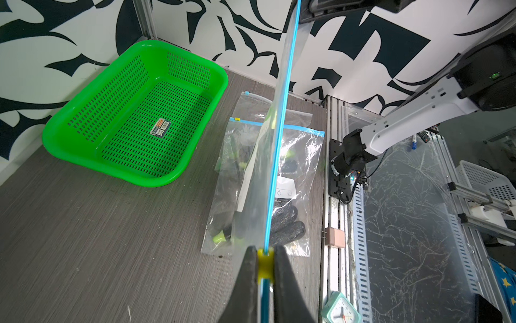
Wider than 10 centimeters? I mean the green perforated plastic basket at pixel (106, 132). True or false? True
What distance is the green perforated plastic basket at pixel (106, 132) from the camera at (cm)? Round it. ~43 centimeters
